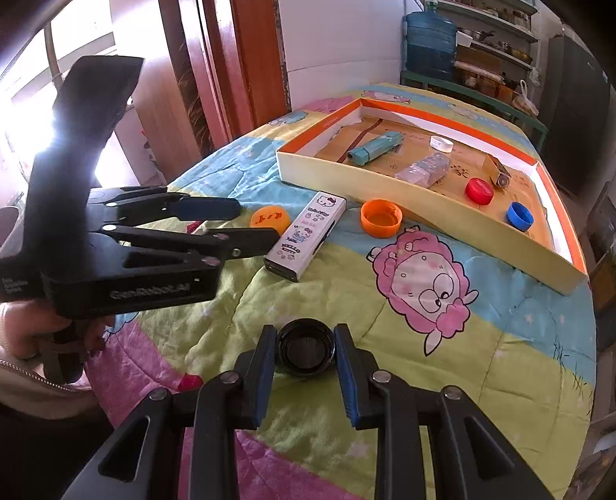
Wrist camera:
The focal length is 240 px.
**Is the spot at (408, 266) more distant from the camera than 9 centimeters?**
yes

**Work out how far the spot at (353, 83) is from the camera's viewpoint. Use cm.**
53.6 centimeters

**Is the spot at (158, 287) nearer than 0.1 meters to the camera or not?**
yes

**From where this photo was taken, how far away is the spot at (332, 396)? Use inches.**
4.0 inches

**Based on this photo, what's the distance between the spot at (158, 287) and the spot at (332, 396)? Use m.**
0.094 meters

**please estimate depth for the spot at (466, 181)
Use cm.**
20.7 centimeters

